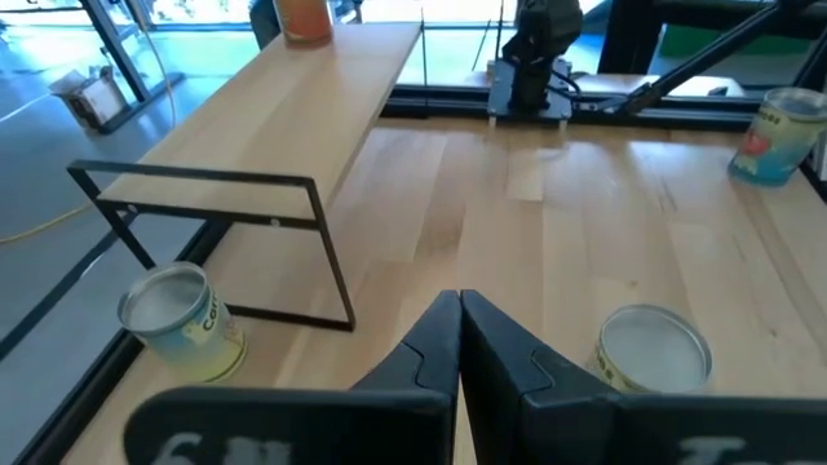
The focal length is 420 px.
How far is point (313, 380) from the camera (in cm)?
37.5
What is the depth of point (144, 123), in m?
2.475
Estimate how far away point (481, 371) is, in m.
0.081
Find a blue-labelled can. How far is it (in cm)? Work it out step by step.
Position in the image: (173, 314)
Opposite edges: (141, 279), (237, 365)
Span in pixels = √((237 - 141)² + (365 - 279)²) = 129 px
Real span ≈ 11.1 cm
Depth = focal length · real span / span in pixels = 420 · 11.1 / 129 = 36.1 cm
